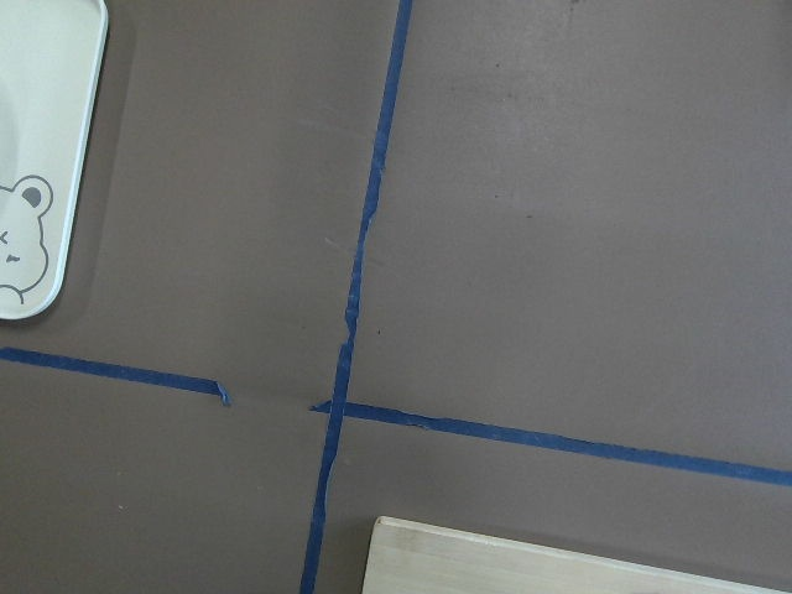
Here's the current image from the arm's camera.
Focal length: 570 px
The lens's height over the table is 41.3 centimeters.
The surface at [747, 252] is 0.0 centimeters above the table.
